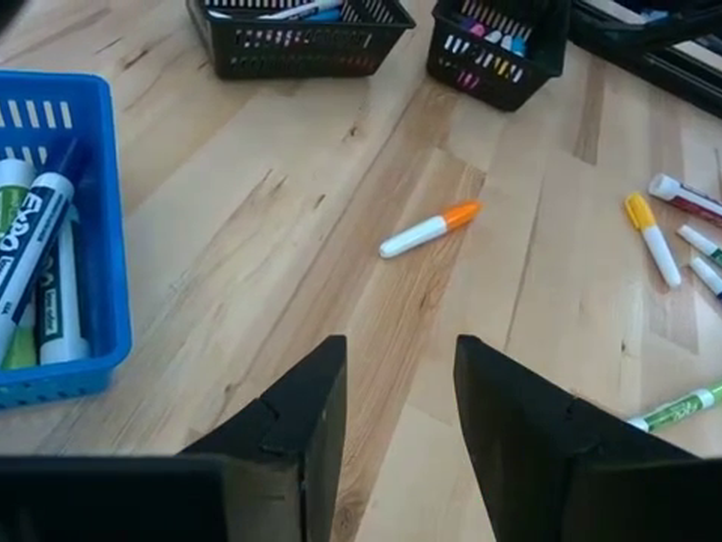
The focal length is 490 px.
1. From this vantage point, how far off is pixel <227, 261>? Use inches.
~10.3 in
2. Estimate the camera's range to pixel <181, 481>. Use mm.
~35 mm
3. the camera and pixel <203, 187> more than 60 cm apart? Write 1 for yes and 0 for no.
0
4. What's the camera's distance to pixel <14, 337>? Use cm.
~18.7 cm
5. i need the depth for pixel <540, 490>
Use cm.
~6.7 cm
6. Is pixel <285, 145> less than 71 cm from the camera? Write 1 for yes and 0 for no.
1
